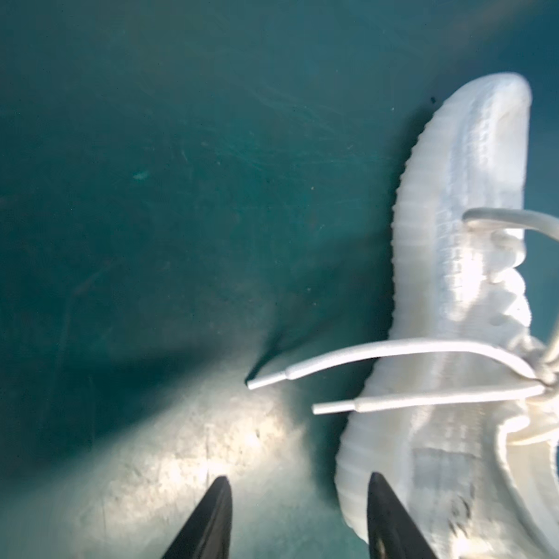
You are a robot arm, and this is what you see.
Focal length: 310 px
**Which side of the fingers is the shoe seen at column 458, row 426 on, and how far over? A rough figure will do. Don't use digits.**
Sixty-nine millimetres to the right

**How far must the jaws travel forward to reach the level of the shoe seen at column 458, row 426? A rough figure will do. Don't use digits.**
Thirty-four millimetres

